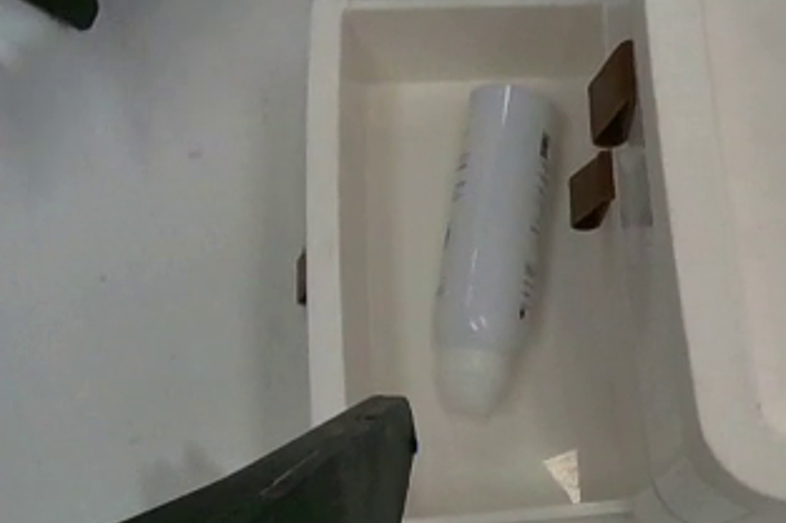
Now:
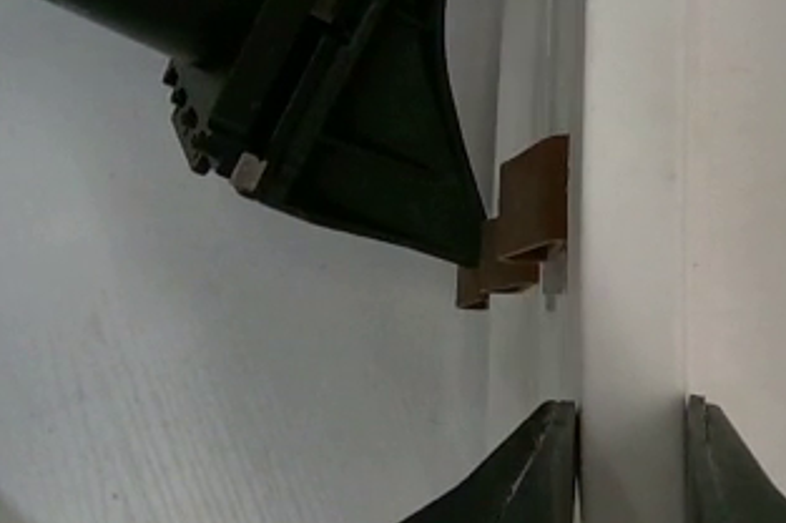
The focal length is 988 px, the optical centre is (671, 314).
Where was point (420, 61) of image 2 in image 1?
moved
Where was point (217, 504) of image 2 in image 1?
hidden
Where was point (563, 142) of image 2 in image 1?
[629, 48]
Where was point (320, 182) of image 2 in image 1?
moved
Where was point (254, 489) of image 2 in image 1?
hidden
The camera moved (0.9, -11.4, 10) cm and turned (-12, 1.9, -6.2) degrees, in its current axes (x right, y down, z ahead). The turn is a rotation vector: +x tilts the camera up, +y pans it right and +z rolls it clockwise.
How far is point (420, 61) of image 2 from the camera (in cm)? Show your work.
In image 1: it moved, so can't triangulate
Depth ≈ 25.8 cm
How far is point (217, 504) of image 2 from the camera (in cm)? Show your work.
In image 1: hidden, so can't triangulate
Depth ≈ 36.1 cm
